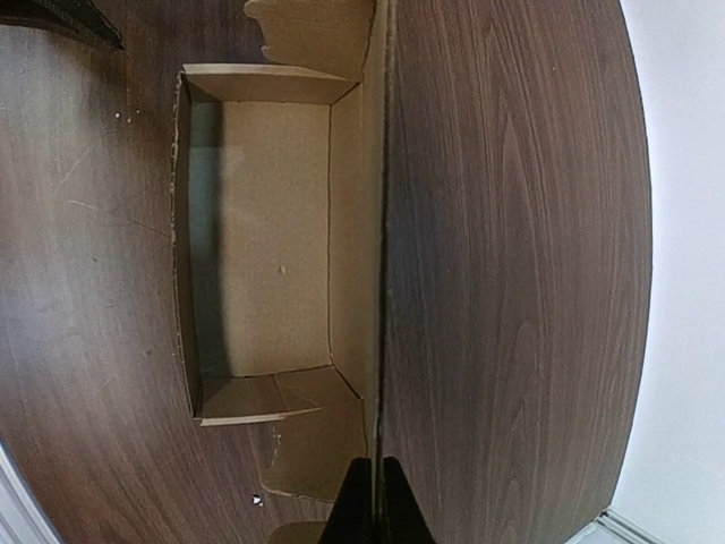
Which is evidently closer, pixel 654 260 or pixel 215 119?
pixel 215 119

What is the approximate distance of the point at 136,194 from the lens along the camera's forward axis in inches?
7.31

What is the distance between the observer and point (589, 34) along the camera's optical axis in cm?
32.1

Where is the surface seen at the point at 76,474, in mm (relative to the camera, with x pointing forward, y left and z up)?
(184, 200, -140)

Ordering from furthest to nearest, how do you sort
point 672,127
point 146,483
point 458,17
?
point 672,127
point 458,17
point 146,483

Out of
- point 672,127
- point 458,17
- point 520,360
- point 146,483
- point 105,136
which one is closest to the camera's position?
point 105,136

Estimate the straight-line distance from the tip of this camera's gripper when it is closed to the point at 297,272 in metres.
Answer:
0.15

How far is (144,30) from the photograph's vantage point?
0.17m

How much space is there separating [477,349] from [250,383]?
173 mm

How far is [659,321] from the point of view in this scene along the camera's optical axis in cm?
42.4

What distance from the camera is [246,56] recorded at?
0.20 m

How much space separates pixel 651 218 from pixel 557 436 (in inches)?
11.25

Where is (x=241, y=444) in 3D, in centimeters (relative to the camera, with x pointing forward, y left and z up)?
(22.9, 8.4, -11.7)

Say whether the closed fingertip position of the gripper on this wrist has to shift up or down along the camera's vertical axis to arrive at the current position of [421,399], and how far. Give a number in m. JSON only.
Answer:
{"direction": "down", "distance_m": 0.043}

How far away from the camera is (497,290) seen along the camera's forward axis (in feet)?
0.96

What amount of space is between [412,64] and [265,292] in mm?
189

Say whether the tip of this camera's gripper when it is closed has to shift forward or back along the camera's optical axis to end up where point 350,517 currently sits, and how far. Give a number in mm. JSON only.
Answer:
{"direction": "back", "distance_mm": 28}

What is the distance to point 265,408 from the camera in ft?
0.67

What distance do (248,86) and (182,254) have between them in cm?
9.9

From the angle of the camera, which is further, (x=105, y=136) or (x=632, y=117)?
(x=632, y=117)

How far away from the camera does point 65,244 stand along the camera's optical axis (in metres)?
0.17

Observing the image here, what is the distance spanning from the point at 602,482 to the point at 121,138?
632 mm

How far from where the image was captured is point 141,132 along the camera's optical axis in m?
0.18

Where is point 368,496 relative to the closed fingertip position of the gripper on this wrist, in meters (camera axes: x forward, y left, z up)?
(-0.020, 0.002, 0.006)

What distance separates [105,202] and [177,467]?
0.575 ft

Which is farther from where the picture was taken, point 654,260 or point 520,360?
point 654,260

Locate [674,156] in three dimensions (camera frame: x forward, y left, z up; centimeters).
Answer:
(38.8, -41.4, 15.2)
